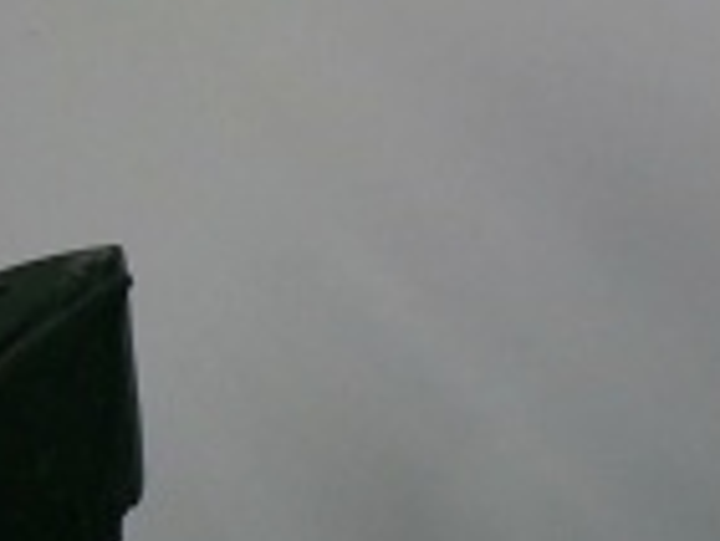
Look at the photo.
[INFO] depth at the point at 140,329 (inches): 6.9
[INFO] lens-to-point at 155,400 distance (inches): 6.6
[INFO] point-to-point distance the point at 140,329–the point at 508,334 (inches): 2.2
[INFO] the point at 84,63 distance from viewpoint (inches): 8.2
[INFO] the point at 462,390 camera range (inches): 6.2
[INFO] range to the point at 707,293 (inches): 6.2
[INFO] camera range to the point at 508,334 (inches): 6.3
